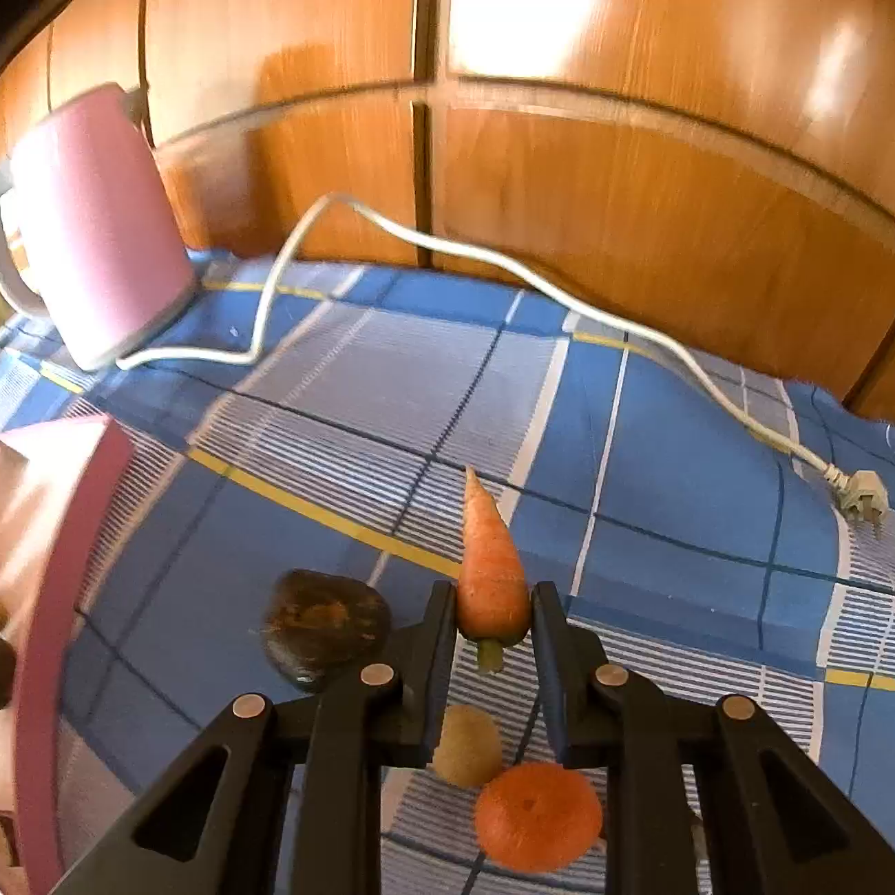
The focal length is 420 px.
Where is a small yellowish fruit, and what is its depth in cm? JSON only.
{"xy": [468, 748], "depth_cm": 11.2}
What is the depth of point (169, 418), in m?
0.199
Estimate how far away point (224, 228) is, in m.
0.329
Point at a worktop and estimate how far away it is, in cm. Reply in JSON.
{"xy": [675, 482], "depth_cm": 19.3}
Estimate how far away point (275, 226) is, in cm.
31.6
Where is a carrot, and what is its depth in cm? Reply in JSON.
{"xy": [490, 572], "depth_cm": 11.2}
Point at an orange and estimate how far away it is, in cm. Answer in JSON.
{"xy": [538, 816], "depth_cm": 9.0}
